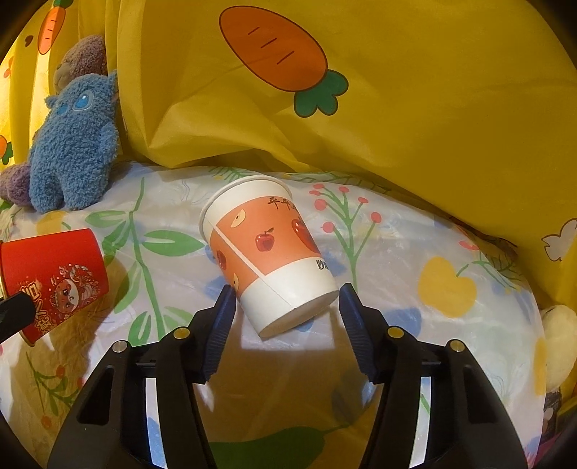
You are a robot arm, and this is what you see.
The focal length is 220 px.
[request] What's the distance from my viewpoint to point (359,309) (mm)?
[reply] ~87 millimetres.
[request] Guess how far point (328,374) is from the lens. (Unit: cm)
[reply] ~11 centimetres.
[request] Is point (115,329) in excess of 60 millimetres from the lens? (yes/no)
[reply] Yes.
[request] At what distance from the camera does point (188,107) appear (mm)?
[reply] ~186 millimetres.
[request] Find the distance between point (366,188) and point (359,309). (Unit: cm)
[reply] ~16 centimetres.
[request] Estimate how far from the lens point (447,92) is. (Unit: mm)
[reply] ~110 millimetres.
